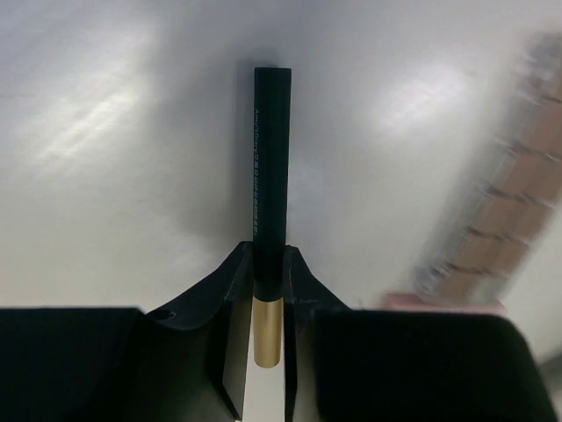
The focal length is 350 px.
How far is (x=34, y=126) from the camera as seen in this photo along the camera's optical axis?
0.377 ft

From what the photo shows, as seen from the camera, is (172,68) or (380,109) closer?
(172,68)

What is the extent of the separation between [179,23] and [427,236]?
142 millimetres

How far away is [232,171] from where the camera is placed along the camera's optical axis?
136 millimetres

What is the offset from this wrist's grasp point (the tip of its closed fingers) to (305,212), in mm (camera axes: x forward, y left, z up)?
(2, -17, 17)

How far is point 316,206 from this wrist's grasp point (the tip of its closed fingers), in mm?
30

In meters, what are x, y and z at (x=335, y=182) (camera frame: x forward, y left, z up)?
(0.148, -0.023, 0.014)

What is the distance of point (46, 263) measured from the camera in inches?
5.44

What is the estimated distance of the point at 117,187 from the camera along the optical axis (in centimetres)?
13.0

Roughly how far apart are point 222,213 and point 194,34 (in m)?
0.066

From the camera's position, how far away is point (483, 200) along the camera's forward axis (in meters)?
0.158

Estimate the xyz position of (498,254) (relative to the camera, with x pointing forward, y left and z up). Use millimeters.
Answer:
(175, -111, -21)

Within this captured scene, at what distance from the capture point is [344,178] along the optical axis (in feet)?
0.485

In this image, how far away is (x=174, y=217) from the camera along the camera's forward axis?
14.0 cm

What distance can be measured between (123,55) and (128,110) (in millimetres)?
17

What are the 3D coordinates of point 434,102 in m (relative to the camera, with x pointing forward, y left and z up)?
(0.140, -0.063, 0.046)

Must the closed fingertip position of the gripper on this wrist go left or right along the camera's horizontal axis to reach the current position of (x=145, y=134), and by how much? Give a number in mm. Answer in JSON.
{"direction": "left", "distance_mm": 43}

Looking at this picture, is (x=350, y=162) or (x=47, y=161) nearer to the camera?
(x=47, y=161)

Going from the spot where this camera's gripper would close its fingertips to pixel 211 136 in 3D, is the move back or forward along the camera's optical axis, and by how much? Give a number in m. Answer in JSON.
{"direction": "back", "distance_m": 0.021}

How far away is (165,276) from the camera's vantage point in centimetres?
15.2

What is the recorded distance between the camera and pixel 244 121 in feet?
0.421

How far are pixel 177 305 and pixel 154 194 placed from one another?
65 millimetres

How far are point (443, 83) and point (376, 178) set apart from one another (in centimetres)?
4.6

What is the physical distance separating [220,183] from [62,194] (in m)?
0.058
